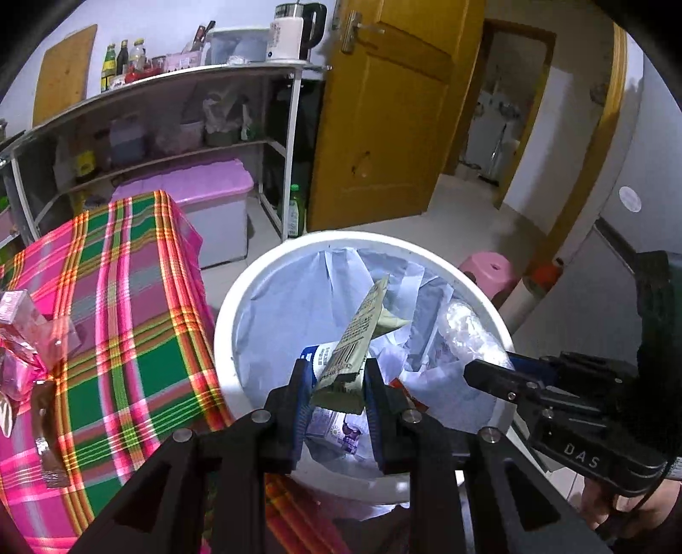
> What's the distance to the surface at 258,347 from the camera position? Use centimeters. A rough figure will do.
Around 21 cm.
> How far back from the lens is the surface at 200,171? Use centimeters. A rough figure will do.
Around 80 cm.
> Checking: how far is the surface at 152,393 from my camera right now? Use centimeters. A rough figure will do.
Around 13 cm.
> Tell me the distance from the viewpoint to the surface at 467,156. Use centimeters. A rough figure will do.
Around 242 cm.
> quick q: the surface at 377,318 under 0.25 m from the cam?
Yes.
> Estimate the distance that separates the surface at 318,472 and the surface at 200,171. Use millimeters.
Around 1023 mm.
